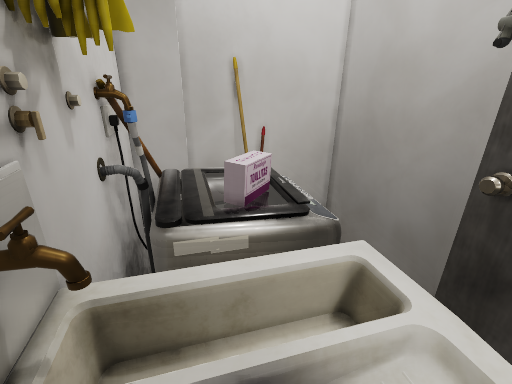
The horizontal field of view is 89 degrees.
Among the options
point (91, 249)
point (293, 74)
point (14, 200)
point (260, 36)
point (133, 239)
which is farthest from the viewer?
point (293, 74)

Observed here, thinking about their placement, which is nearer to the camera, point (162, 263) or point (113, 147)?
point (162, 263)

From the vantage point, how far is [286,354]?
11.85 inches

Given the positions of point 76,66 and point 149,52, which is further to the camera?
point 149,52

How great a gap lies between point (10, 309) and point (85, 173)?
33.4cm

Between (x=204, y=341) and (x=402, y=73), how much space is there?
1.36m

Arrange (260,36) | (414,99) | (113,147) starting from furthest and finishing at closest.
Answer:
(260,36), (414,99), (113,147)

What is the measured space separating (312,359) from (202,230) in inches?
14.20

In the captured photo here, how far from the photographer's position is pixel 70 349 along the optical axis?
33.4cm

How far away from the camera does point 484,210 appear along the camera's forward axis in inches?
33.22

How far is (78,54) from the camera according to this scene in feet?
1.91

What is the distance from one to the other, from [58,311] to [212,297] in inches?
8.20

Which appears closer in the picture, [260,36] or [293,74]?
[260,36]

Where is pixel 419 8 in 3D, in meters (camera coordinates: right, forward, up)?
(0.691, 1.106, 0.776)

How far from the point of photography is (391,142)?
131.8 centimetres

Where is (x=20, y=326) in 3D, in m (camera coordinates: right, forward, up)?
(-0.269, 0.299, -0.154)

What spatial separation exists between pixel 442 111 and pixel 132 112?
114.0cm

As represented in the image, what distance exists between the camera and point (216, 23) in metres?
1.37

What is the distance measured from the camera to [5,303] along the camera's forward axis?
279 mm

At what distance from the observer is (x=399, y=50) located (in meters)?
1.22

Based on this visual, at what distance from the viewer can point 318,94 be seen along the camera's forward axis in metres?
1.66

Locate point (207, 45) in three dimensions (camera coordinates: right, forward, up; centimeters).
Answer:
(-25.9, 139.5, 78.1)

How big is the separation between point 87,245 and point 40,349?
260 mm
